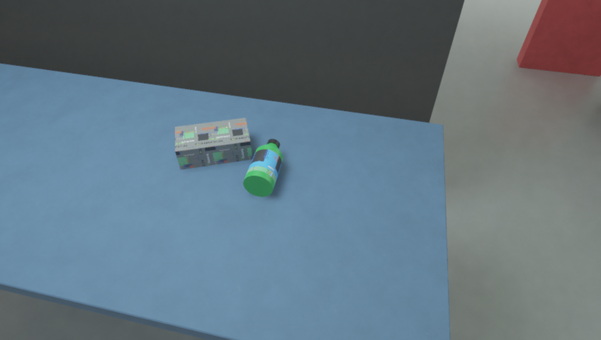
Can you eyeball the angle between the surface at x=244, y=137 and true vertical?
~89°.
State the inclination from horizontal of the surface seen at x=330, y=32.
~90°.
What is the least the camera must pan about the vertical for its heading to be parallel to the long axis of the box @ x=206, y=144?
~78°.
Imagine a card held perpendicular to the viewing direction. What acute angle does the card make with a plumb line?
~45°.
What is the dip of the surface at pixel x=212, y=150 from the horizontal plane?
~89°.
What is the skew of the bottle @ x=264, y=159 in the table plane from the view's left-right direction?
~79°.
